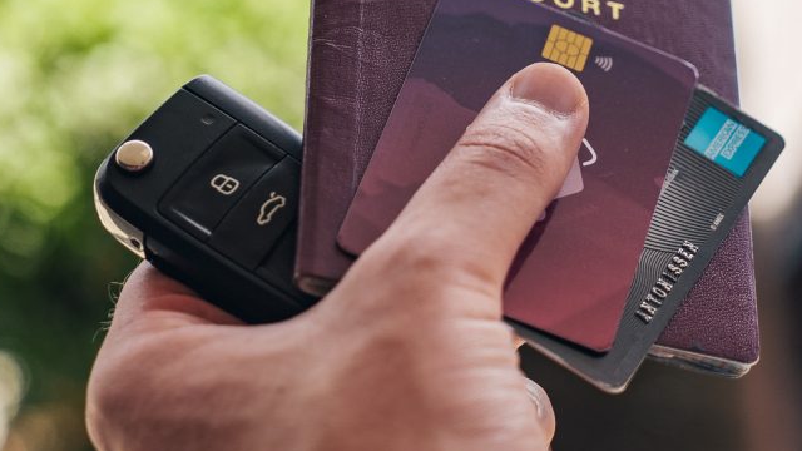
Input: Please compute the straight-line distance between the credit card at [602, 174] and the american express card at [679, 233].
[1] 8.8 cm
[2] 2.1 cm
[3] 4.4 cm
[4] 18.0 cm
Output: [2]
